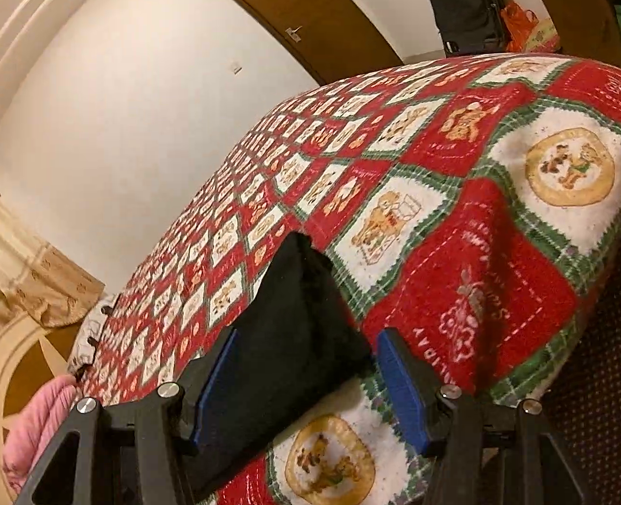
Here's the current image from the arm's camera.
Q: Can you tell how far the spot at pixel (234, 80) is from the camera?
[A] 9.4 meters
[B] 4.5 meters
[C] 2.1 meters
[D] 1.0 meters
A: C
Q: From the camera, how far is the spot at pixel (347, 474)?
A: 0.1 meters
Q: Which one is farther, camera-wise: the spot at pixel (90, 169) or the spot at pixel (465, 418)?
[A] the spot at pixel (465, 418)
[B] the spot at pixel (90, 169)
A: B
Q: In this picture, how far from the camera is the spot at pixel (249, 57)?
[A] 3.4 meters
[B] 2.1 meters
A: B
